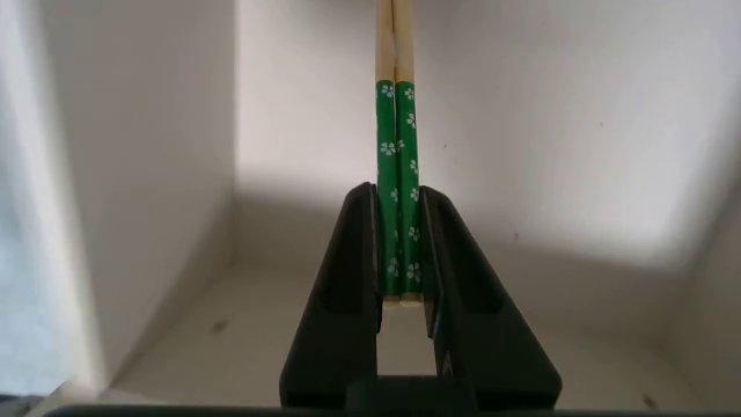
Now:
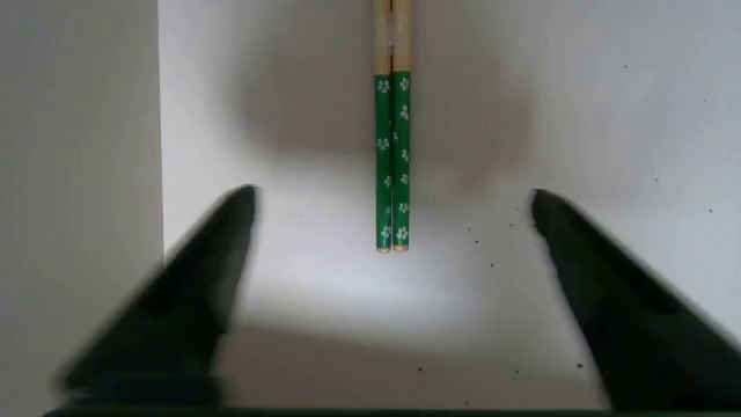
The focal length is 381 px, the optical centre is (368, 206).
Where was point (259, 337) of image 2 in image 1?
[296, 210]
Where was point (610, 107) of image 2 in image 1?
[529, 47]
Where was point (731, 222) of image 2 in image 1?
[611, 128]
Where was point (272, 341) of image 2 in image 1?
[305, 213]
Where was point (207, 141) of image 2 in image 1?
[264, 71]
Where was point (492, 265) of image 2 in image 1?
[452, 158]
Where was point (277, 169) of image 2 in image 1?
[310, 90]
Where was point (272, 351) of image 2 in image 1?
[305, 220]
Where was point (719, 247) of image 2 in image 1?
[604, 146]
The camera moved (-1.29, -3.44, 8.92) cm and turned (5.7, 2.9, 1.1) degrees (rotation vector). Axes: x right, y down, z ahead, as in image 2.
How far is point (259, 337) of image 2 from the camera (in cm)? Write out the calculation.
Match in image 1: (296, 210)
Lens distortion: small
With the camera's turn undone = (296, 210) rotated by (-5.7, -2.9, -1.1) degrees = (276, 250)
Shift in y = 250 - 337 = -87 px
Pixels from centre = 250 - 206 = 44 px
Depth = (focal length × move down - pixels from centre × move ahead) / shift = (381 × (-3.44) - 44 × 8.92) / (-87) = (-1310.64 - 392.48) / (-87) = -1703.12 / (-87) = 19.6 cm
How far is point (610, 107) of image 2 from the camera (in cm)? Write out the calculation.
Match in image 1: (529, 47)
Lens distortion: small
With the camera's turn undone = (529, 47) rotated by (-5.7, -2.9, -1.1) degrees = (499, 90)
Shift in x = 499 - 610 = -111 px
Pixels from centre = 499 - 368 = 131 px
Depth = (focal length × move right - pixels from centre × move ahead) / shift = (381 × (-1.29) - 131 × 8.92) / (-111) = (-491.49 - 1168.52) / (-111) = -1660.01 / (-111) = 15.0 cm
